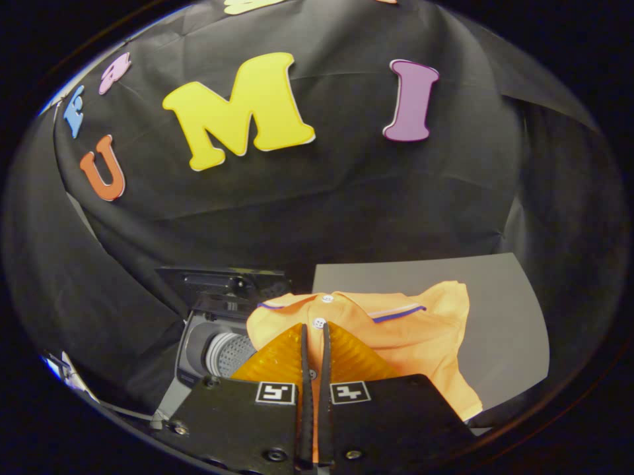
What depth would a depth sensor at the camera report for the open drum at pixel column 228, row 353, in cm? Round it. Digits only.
57
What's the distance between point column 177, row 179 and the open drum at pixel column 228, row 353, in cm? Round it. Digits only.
68
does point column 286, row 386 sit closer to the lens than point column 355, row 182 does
Yep
